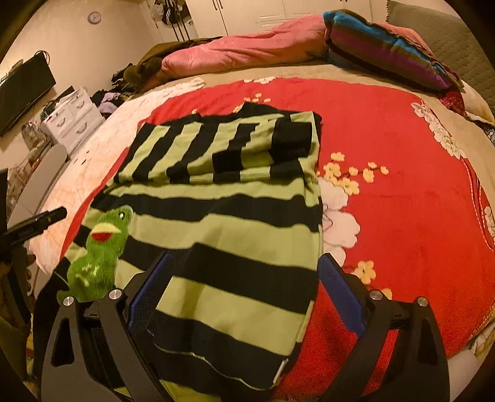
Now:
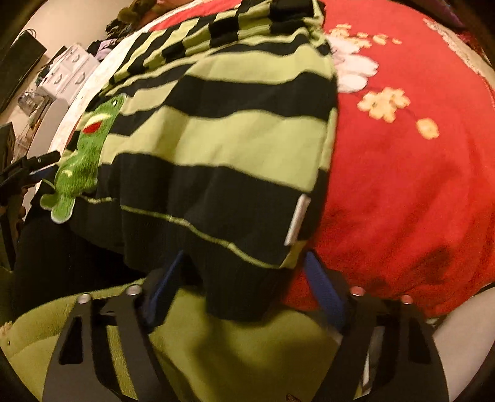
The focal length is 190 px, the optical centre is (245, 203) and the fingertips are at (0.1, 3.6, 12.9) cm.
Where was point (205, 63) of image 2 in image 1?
[214, 229]
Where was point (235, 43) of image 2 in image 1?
[237, 189]
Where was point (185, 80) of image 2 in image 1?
[198, 249]
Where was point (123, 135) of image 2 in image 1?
[139, 268]
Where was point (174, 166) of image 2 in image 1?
[194, 321]
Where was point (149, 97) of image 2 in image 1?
[159, 231]
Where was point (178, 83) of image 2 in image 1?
[192, 251]
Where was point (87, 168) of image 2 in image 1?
[102, 281]
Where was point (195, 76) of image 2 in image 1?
[206, 245]
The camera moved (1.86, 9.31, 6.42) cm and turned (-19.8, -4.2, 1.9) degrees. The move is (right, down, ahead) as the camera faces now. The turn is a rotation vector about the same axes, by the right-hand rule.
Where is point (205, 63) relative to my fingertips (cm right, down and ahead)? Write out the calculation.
Match in image 1: (214, 229)
Lens distortion: too large to triangulate
Depth by eye: about 14.8 cm
Right of the camera: about -4.0 cm
Down from the camera: about -14.0 cm
From the fingertips = (right, down, depth) - fingertips = (-4.0, -14.0, 14.8) - (0.1, 3.6, 12.9) = (-4.1, -17.6, 1.9) cm
Between the fingers? no
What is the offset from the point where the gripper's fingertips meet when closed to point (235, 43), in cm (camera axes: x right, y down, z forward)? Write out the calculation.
Match in image 1: (237, 189)
Lens distortion: too large to triangulate
Depth by eye: about 18.0 cm
Right of the camera: about -1.4 cm
Down from the camera: about -20.7 cm
From the fingertips = (right, down, depth) - fingertips = (-1.4, -20.7, 18.0) - (0.1, 3.6, 12.9) = (-1.5, -24.3, 5.1) cm
Between the fingers? no
